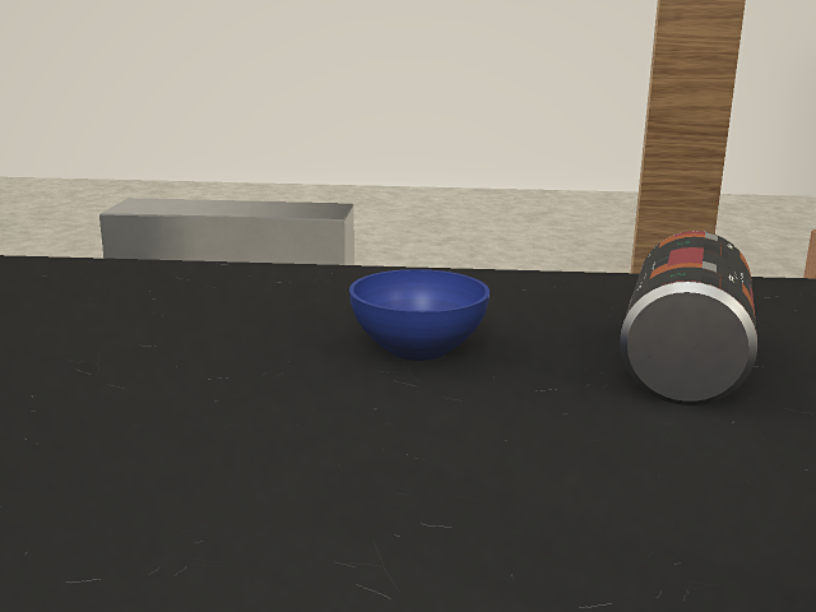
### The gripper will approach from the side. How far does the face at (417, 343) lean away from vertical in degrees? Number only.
35

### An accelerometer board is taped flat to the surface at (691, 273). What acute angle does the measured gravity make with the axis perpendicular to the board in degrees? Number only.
3

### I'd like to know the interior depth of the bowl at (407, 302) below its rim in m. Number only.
0.04

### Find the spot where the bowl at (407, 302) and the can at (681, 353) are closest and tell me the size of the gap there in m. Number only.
0.08

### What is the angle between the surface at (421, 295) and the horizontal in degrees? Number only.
65

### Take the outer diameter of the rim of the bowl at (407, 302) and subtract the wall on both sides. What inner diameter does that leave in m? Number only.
0.08

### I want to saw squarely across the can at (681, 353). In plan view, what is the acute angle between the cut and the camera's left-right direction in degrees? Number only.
19

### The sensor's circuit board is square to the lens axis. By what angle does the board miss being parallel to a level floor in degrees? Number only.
71

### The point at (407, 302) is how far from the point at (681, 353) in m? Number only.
0.17

